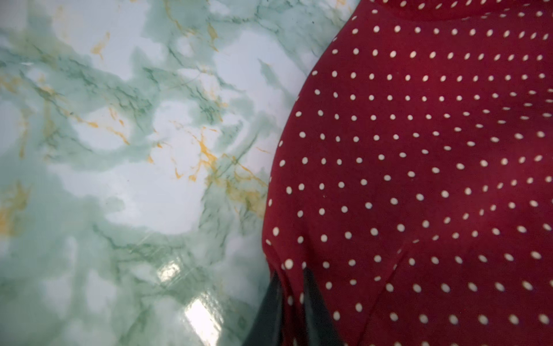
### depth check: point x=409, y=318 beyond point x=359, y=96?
No.

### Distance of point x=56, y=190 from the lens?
Approx. 10.4 cm.

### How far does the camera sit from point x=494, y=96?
Approx. 13.4 cm.

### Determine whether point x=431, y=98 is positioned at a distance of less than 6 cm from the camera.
No.

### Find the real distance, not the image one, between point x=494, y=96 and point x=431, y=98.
Approx. 4.4 cm.

